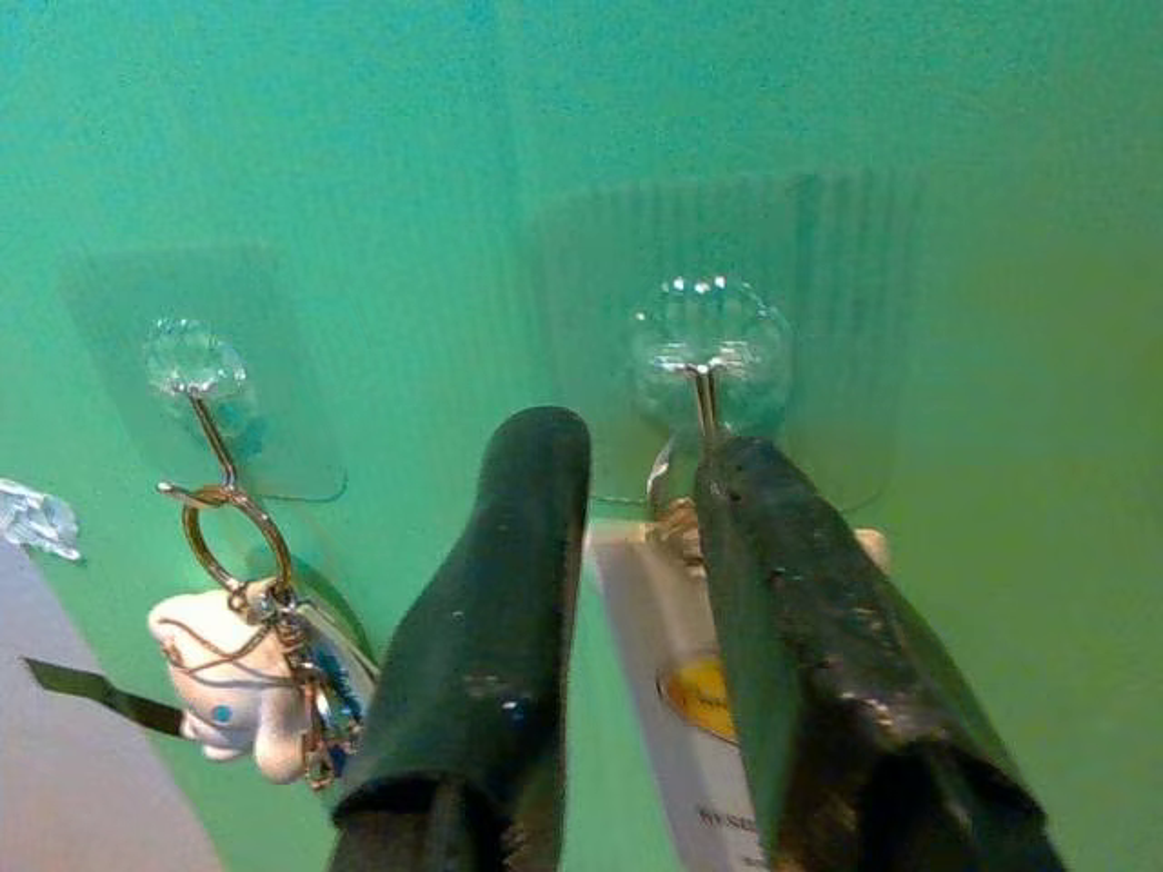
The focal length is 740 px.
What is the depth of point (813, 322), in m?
0.106
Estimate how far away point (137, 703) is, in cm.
23.5
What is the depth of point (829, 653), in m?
0.061
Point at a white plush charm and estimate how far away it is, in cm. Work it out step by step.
Location: (240, 694)
Endpoints: (204, 593), (261, 773)
Size in pixels = √((261 - 204)² + (773 - 593)²) = 189 px
Real size ≈ 4.3 cm
Depth = focal length · real size / size in pixels = 740 · 4.3 / 189 = 16.8 cm
